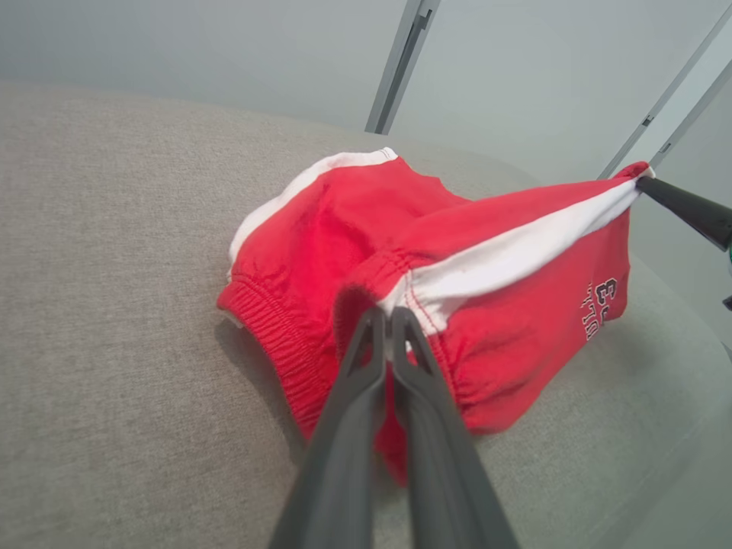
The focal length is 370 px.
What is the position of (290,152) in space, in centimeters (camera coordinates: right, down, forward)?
(-6.6, -10.9, 34.4)

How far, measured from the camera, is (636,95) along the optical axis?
3.529ft

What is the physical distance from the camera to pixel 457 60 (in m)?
0.780

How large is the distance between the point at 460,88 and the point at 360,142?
0.524m

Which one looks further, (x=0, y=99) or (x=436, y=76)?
(x=436, y=76)

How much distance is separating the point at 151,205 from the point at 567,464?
0.944 ft

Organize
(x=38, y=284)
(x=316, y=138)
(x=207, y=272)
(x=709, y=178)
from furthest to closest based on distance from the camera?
(x=709, y=178)
(x=316, y=138)
(x=207, y=272)
(x=38, y=284)

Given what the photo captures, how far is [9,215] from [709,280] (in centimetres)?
140.2

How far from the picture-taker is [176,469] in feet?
0.447

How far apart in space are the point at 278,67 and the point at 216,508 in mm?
686

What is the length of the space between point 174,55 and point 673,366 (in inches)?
29.91

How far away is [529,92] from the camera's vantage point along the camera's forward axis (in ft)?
3.002

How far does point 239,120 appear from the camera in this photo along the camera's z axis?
0.377 meters

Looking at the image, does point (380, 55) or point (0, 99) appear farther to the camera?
point (380, 55)

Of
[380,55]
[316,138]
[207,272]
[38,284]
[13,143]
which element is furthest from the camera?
[380,55]

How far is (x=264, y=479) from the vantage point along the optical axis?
145 mm

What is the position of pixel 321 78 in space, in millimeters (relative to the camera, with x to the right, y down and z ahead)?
(-80, -355, 697)

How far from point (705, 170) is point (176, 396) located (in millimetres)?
1401

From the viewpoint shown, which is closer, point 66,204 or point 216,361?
point 216,361

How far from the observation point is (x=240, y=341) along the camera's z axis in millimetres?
180

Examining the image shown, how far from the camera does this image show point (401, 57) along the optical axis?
2.411 feet

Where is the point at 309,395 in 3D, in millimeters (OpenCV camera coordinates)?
(-24, 52, 160)

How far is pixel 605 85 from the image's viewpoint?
0.997 meters
